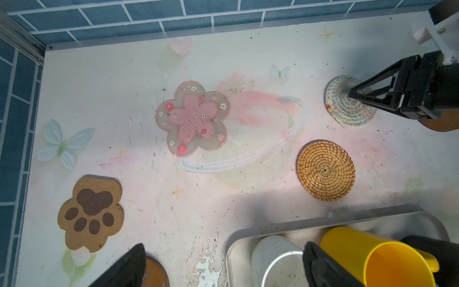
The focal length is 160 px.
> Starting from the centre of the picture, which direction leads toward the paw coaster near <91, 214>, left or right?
Left.
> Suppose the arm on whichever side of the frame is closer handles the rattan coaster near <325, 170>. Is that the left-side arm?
No.
